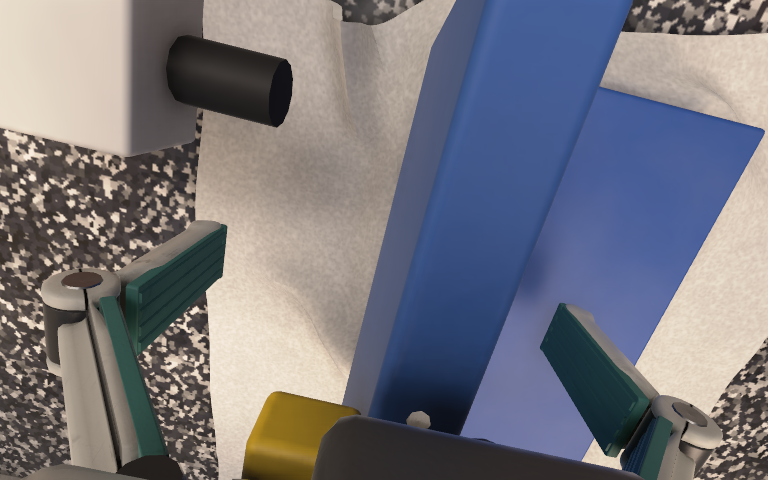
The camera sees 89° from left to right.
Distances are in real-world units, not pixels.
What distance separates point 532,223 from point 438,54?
0.07 meters

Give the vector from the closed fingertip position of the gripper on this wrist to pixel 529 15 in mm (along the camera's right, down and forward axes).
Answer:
(11, -43, -134)

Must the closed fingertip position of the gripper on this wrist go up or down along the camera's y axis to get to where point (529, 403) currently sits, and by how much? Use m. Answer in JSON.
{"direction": "down", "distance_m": 0.068}

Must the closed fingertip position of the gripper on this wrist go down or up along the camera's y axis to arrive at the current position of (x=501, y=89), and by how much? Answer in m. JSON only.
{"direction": "up", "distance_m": 0.036}

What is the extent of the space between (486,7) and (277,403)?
0.06 meters

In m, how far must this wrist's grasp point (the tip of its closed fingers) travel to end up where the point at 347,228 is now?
0.08

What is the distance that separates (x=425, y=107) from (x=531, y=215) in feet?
0.20

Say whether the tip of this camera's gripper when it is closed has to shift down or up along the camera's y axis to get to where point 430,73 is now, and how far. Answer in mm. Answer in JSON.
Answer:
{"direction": "up", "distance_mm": 68}

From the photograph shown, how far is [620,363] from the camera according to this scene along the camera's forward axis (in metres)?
0.13

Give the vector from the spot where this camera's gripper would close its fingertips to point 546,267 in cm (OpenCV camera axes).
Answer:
(7.4, -0.8, 1.5)

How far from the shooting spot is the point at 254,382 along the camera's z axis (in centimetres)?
28.5

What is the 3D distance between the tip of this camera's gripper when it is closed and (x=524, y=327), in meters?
0.08

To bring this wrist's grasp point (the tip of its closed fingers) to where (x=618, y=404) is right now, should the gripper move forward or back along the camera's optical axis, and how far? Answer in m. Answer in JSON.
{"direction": "back", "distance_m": 0.047}

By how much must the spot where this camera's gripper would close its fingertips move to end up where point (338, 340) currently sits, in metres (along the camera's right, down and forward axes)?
(-0.031, 0.042, 0.073)

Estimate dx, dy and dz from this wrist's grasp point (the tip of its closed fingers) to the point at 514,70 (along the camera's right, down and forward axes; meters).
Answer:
(0.010, -0.038, -0.132)

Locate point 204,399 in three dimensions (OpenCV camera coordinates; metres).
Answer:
(-0.136, 0.121, 0.298)

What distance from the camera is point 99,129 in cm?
10.1

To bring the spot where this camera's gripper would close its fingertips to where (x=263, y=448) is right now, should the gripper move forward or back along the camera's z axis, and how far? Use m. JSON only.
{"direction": "back", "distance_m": 0.117}

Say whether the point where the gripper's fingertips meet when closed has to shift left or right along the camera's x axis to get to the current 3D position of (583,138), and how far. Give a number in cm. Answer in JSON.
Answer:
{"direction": "right", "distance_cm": 8.1}

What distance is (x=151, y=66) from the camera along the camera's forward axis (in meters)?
0.10
